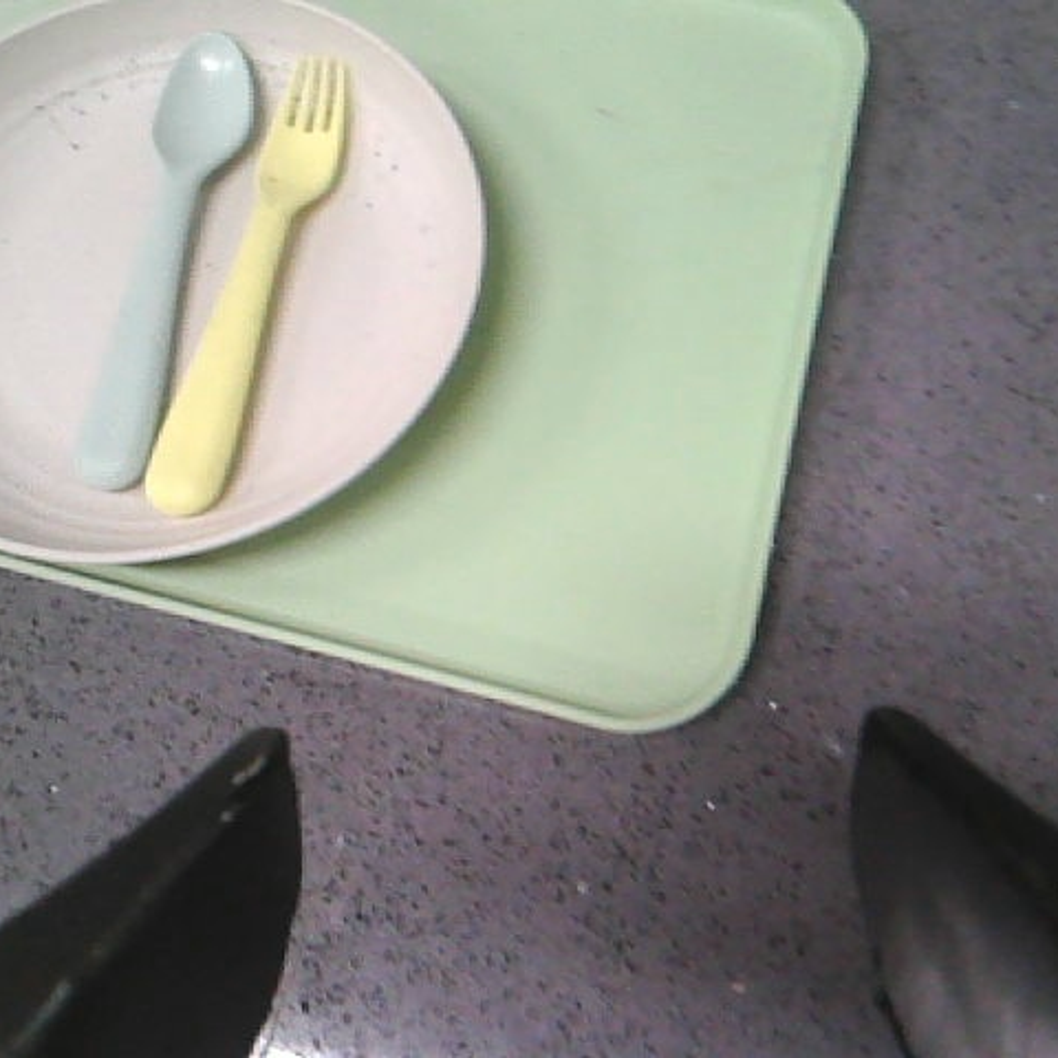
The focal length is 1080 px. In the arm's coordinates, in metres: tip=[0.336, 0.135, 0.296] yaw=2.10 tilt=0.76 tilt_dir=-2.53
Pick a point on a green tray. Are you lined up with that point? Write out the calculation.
Green tray: pixel (556, 549)
Spot straight below the gripper: (652, 897)
Error right in the image ≈ -0.023 m
Error up in the image ≈ 0.095 m
Image right, in the arm's axes = (cos(yaw), sin(yaw)) = (cos(2.10), sin(2.10)) = (-0.505, 0.863)
Image up, in the arm's axes = (-sin(yaw), cos(yaw)) = (-0.863, -0.505)
Move = error right * image right + error up * image up = -0.023 * (-0.505, 0.863) + 0.095 * (-0.863, -0.505) = (-0.070, -0.068) m
Goal = tip + move = (0.336, 0.135) + (-0.070, -0.068) = (0.266, 0.067) m
Length of the move = sqrt((-0.070)^2 + (-0.068)^2) = 0.098 m
Lined up (within 0.02 m)? 0.098 >= 0.02, so no
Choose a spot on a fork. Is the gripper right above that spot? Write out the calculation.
Fork: pixel (300, 159)
Spot straight below the gripper: (652, 897)
Error right in the image ≈ -0.105 m
Error up in the image ≈ 0.229 m
Image right, in the arm's axes = (cos(yaw), sin(yaw)) = (cos(2.10), sin(2.10)) = (-0.505, 0.863)
Image up, in the arm's axes = (-sin(yaw), cos(yaw)) = (-0.863, -0.505)
Move = error right * image right + error up * image up = -0.105 * (-0.505, 0.863) + 0.229 * (-0.863, -0.505) = (-0.145, -0.206) m
Goal = tip + move = (0.336, 0.135) + (-0.145, -0.206) = (0.191, -0.071) m
Length of the move = sqrt((-0.145)^2 + (-0.206)^2) = 0.252 m
Lined up (within 0.02 m)? 0.252 >= 0.02, so no
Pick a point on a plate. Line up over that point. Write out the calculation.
Plate: pixel (16, 181)
Spot straight below the gripper: (652, 897)
Error right in the image ≈ -0.198 m
Error up in the image ≈ 0.224 m
Image right, in the arm's axes = (cos(yaw), sin(yaw)) = (cos(2.10), sin(2.10)) = (-0.505, 0.863)
Image up, in the arm's axes = (-sin(yaw), cos(yaw)) = (-0.863, -0.505)
Move = error right * image right + error up * image up = -0.198 * (-0.505, 0.863) + 0.224 * (-0.863, -0.505) = (-0.093, -0.284) m
Goal = tip + move = (0.336, 0.135) + (-0.093, -0.284) = (0.243, -0.149) m
Length of the move = sqrt((-0.093)^2 + (-0.284)^2) = 0.299 m
Lined up already (within 0.02 m)? 0.299 >= 0.02, so no
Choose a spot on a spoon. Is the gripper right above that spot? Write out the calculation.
Spoon: pixel (203, 126)
Spot straight below the gripper: (652, 897)
Error right in the image ≈ -0.136 m
Error up in the image ≈ 0.239 m
Image right, in the arm's axes = (cos(yaw), sin(yaw)) = (cos(2.10), sin(2.10)) = (-0.505, 0.863)
Image up, in the arm's axes = (-sin(yaw), cos(yaw)) = (-0.863, -0.505)
Move = error right * image right + error up * image up = -0.136 * (-0.505, 0.863) + 0.239 * (-0.863, -0.505) = (-0.138, -0.238) m
Goal = tip + move = (0.336, 0.135) + (-0.138, -0.238) = (0.198, -0.103) m
Length of the move = sqrt((-0.138)^2 + (-0.238)^2) = 0.275 m
Lined up (within 0.02 m)? 0.275 >= 0.02, so no
